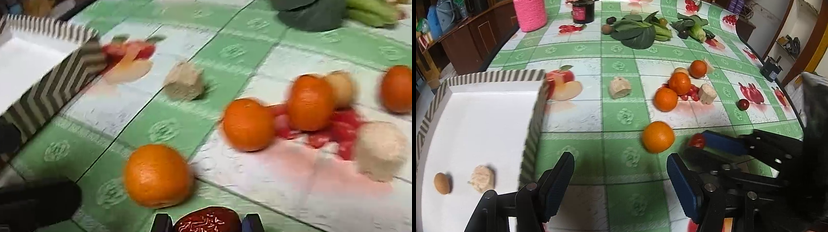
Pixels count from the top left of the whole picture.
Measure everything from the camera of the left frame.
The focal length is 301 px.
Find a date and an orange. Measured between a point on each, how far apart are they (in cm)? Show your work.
Date: at (208, 230), depth ≈ 11.5 cm
Orange: at (157, 176), depth ≈ 13.8 cm
Gap in the image plane ≈ 3.0 cm
Depth gap = 13.8 - 11.5 = 2.3 cm
Total distance = √(gap in the image plane² + depth gap²) = √(3.0² + 2.3²) = 3.8 cm
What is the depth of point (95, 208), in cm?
16.4
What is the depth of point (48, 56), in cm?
29.0
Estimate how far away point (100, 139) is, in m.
0.20
